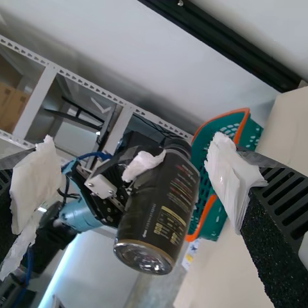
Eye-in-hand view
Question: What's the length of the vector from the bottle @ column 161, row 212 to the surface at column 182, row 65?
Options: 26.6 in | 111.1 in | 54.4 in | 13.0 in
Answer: 26.6 in

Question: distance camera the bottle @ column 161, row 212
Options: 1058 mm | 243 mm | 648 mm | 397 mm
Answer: 243 mm

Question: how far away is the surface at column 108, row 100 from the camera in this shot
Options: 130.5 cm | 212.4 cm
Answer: 130.5 cm

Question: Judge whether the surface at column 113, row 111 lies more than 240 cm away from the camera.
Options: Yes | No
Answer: No

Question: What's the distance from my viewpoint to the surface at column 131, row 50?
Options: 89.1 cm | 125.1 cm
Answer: 89.1 cm

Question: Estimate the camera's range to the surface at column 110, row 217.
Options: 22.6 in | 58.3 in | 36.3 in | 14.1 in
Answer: 14.1 in

